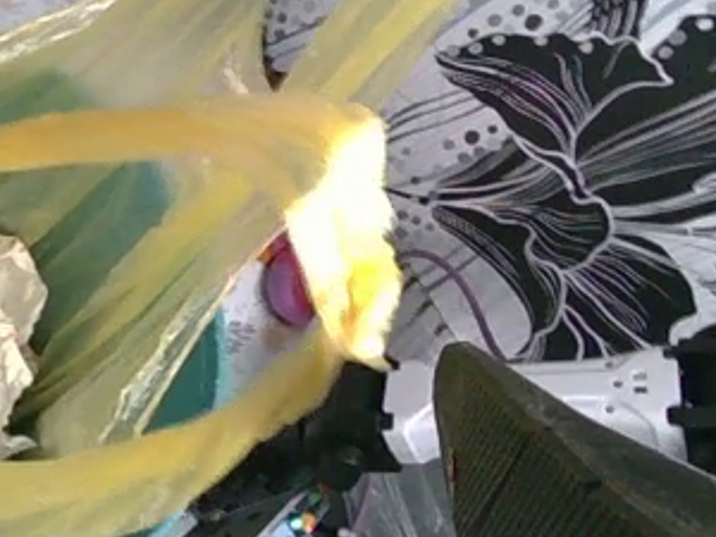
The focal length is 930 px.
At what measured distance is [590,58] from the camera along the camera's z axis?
0.88 m

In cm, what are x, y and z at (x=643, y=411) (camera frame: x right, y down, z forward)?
(17.1, 8.7, 60.1)

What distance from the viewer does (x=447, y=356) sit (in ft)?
0.49

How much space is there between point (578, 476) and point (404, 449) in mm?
594

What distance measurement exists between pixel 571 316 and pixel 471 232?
13.1 cm

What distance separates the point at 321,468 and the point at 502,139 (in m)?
0.40

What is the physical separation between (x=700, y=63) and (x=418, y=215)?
1.050ft

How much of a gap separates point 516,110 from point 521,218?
0.11 meters

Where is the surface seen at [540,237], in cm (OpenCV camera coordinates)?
(17.9, -3.2, 97.0)

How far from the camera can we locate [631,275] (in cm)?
93.9

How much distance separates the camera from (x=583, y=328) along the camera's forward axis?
3.237 ft

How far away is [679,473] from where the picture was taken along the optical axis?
0.321ft

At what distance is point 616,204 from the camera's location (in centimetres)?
91.7

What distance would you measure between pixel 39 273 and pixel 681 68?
1.963 feet

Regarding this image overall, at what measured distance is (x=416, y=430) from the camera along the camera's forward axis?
674mm

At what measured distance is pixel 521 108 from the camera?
926 millimetres

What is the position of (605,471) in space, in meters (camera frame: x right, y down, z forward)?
(0.024, 0.020, 0.097)

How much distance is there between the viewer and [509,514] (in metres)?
0.12
